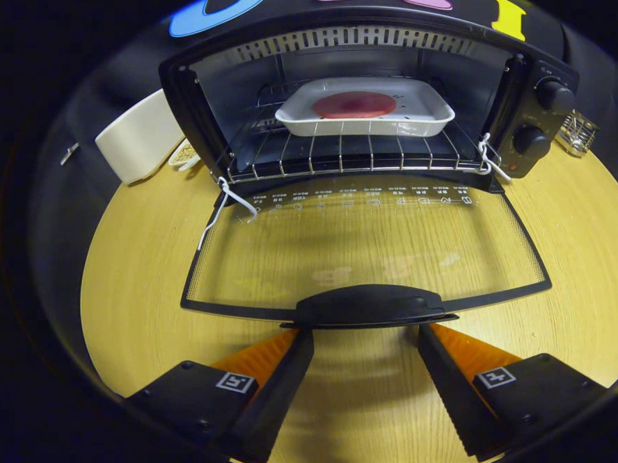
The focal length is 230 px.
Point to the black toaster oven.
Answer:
(540, 115)

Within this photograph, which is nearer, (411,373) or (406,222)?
(411,373)

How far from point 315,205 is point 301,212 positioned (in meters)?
0.015

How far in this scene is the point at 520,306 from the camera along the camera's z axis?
125 millimetres

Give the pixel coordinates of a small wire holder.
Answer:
(576,134)

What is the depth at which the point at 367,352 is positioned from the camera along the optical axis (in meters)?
0.137

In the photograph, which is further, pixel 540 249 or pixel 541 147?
pixel 540 249

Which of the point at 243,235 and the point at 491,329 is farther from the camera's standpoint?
the point at 243,235

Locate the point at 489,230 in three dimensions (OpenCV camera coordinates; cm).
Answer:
(16.6, -0.2, 16.4)

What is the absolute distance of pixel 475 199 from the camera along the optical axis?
0.182 metres

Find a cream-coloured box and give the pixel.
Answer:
(136, 139)

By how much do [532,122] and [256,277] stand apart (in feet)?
0.922

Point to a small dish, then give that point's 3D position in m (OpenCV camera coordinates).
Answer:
(183, 155), at (-0.212, -0.136, 0.308)

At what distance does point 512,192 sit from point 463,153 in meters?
0.115

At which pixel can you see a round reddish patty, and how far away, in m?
(355, 105), 0.170 m

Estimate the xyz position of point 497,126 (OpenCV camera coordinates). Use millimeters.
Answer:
(143, -102, 116)

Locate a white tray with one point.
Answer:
(429, 118)

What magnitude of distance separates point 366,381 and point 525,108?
26.7cm

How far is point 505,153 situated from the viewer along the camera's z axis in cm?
13.5

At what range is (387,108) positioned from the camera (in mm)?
159

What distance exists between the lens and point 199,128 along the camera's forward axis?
14.7 centimetres

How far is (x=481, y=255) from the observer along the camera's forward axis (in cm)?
15.3

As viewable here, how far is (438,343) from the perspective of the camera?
0.095 meters
